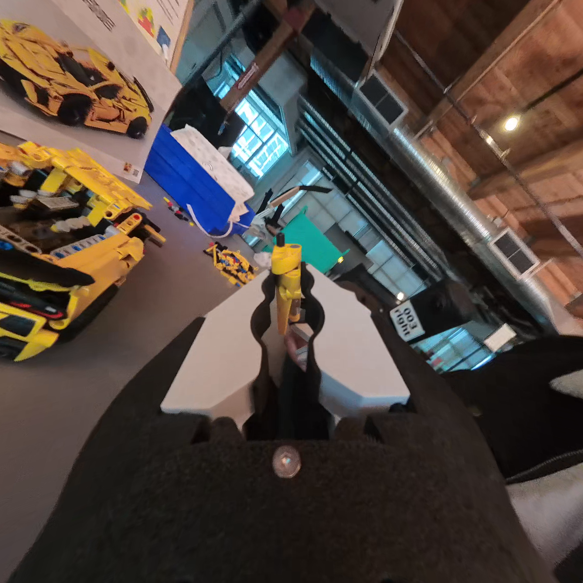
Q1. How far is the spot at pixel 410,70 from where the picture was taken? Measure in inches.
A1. I'd estimate 125.4 in.

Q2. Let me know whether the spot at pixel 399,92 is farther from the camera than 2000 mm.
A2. yep

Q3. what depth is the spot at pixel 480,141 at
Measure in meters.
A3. 3.161 m from the camera.

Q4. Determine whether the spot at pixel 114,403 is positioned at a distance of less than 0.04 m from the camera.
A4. nope

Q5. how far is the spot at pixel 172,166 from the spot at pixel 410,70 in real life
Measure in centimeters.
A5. Around 411.5 cm, point to point.

